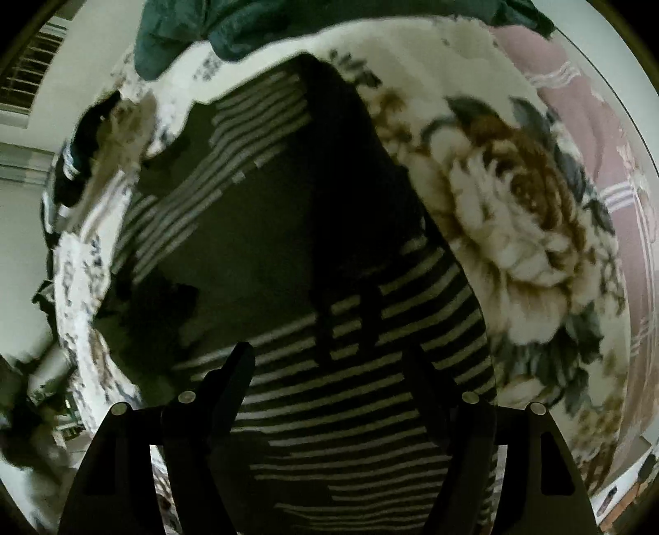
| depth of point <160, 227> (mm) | 323 |
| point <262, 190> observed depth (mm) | 263 |
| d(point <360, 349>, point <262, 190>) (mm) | 195 |
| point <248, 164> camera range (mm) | 270 |
